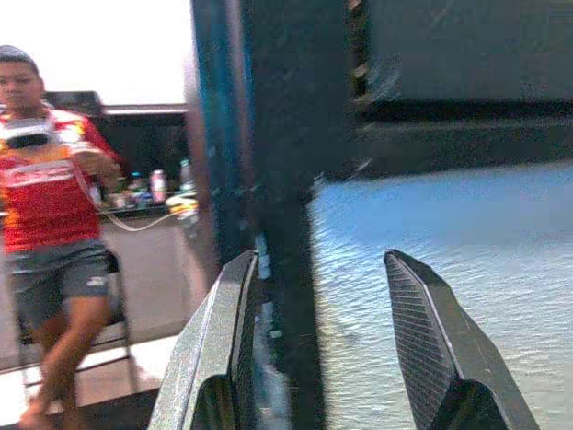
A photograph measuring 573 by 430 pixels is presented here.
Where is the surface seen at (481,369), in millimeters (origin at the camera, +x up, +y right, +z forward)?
(-28, 36, 68)

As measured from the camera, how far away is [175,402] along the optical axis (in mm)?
65

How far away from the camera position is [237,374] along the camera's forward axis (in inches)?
2.75

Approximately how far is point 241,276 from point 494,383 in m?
0.056

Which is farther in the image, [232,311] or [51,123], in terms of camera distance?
[51,123]

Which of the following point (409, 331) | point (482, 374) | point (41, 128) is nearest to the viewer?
point (482, 374)

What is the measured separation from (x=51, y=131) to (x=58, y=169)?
0.118 meters

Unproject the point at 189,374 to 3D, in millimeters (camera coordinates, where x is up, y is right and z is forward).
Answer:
(-29, -18, 68)

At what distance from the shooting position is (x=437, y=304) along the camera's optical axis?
82 millimetres

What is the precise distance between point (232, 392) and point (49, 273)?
1.279 meters

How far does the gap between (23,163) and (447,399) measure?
1.357m

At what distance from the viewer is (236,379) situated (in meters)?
0.068

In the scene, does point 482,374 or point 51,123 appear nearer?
point 482,374

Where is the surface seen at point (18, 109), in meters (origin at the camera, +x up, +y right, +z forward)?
(0.319, -0.808, 1.111)

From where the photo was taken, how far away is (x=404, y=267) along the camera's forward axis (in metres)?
0.097

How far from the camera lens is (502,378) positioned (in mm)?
68

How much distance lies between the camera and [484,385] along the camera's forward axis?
6.7 centimetres

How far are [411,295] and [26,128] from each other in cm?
133.0

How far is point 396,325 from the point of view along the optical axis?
0.102m

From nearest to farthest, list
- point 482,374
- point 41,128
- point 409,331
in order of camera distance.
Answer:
point 482,374
point 409,331
point 41,128

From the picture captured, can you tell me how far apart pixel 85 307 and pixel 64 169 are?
0.430 meters

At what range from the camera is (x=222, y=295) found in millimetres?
84
